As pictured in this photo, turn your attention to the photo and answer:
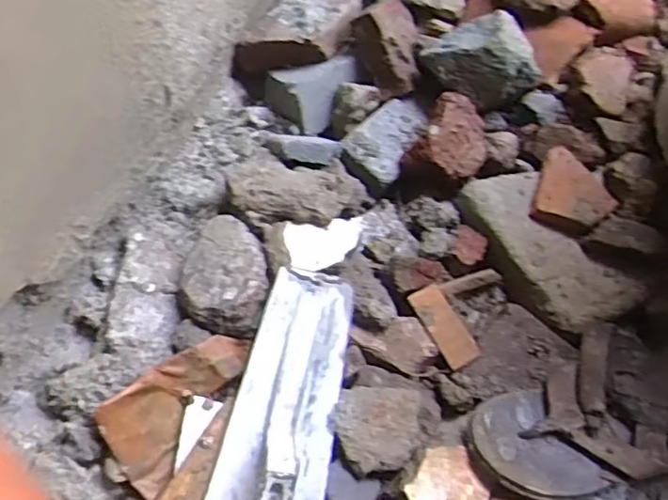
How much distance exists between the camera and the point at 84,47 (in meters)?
0.488

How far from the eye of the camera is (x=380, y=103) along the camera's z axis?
83.1 centimetres

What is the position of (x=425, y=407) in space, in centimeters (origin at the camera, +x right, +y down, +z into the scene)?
(9.3, 16.0, 65.8)

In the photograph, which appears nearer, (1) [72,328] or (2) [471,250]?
(1) [72,328]

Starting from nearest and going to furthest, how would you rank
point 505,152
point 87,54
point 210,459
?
point 87,54 < point 210,459 < point 505,152

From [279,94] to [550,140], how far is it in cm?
34.2

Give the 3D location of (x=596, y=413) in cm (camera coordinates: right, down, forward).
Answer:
(26.0, 16.2, 64.2)

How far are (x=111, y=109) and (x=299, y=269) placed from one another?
0.231 metres

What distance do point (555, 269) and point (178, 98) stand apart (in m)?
0.451

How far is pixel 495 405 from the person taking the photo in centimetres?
64.7

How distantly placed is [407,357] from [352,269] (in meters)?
0.108

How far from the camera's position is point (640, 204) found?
75.3 centimetres

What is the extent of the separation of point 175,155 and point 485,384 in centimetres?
43.2

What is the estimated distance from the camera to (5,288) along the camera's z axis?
1.680 ft

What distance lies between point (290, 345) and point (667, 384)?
386 millimetres

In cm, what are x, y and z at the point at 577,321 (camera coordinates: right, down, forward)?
(26.4, 7.8, 70.4)

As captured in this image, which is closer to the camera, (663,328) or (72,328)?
(72,328)

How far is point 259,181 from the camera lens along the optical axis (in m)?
0.707

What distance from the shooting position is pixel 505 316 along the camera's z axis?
70.3cm

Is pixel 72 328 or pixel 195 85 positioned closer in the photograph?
pixel 72 328

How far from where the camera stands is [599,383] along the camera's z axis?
64.1 centimetres

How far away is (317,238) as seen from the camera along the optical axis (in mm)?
688

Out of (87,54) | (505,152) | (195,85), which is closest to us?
(87,54)
